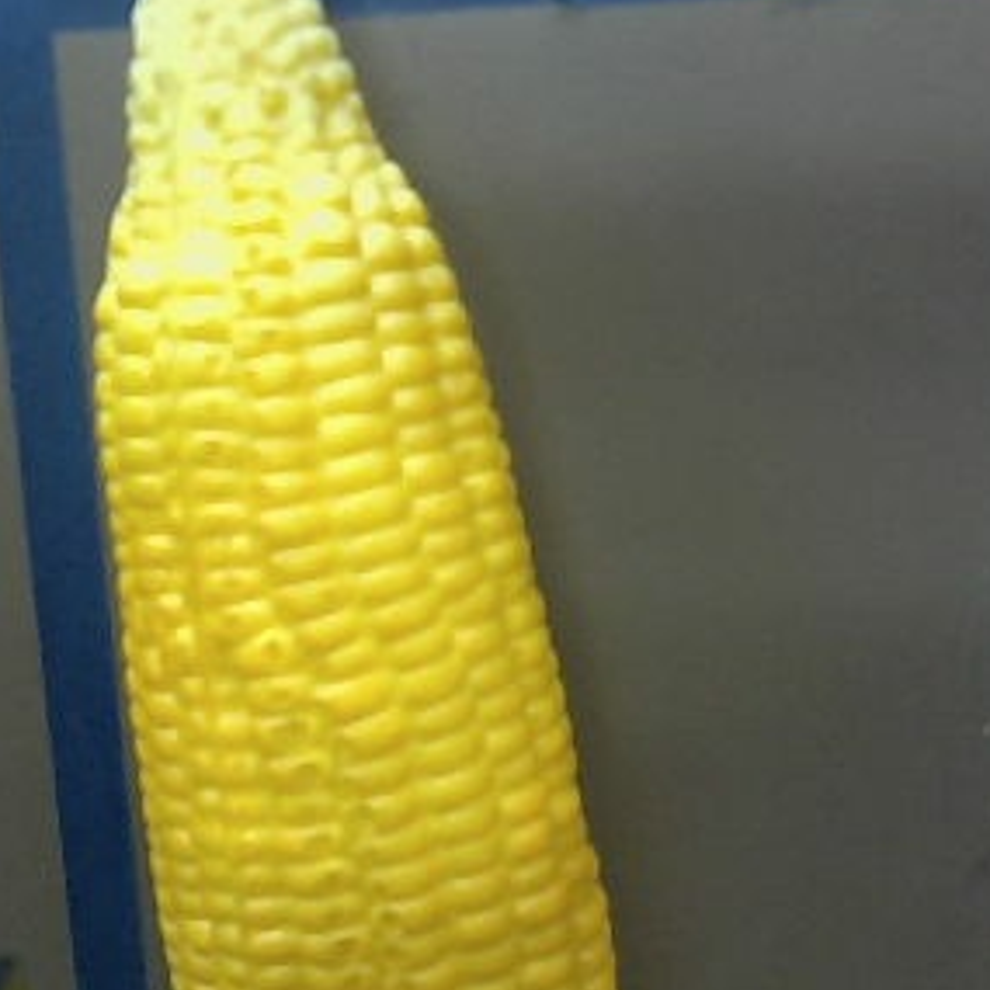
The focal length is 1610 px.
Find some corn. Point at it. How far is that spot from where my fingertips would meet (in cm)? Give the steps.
Where the fingertips would meet: at (505, 988), depth ≈ 16.0 cm
Corn: at (383, 918), depth ≈ 16.3 cm
Ahead = object depth - fingertip depth = 16.3 - 16.0 = 0.3 cm
Right of the fingertips ≈ -1.2 cm
Down from the fingertips ≈ -0.6 cm
Total distance = sqrt(ahead^2 + right^2 + down^2) = sqrt(0.3^2 + (-1.2)^2 + (-0.6)^2) = 1.4 cm
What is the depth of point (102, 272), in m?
0.196
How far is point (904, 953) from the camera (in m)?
0.206
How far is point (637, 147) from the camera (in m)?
0.186
